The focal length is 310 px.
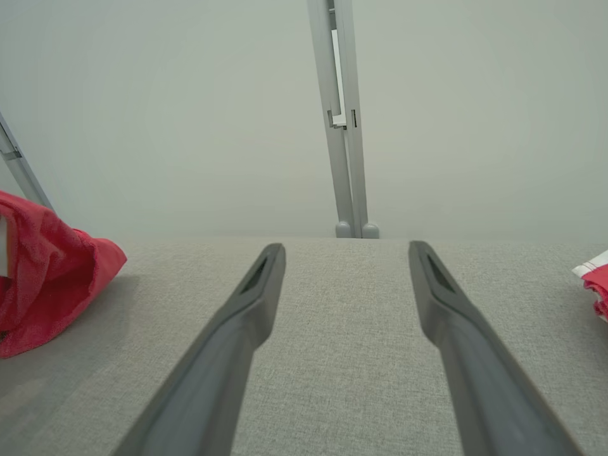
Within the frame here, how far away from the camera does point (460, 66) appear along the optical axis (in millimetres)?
516

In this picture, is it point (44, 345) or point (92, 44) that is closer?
point (44, 345)

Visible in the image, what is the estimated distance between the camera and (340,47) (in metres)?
0.576

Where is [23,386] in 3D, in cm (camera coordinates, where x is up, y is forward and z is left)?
(-14.8, 30.6, 26.1)

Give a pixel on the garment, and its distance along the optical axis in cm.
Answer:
[37, 265], 34.1 cm

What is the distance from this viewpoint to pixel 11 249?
32.3cm

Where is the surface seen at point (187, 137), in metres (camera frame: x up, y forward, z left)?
(0.222, 0.794, 0.282)

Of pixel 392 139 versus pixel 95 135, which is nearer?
pixel 392 139

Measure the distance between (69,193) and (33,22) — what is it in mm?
475

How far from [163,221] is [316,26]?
683 mm

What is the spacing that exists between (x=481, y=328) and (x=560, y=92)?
617 mm

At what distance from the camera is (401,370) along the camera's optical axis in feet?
0.787

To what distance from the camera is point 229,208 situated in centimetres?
86.1

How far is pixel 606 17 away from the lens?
0.410 metres

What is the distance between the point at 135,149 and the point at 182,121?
7.33 inches

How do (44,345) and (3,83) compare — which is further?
(3,83)

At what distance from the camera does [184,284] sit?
403mm

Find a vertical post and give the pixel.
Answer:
[342,126]

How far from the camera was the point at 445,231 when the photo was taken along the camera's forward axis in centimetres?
67.0
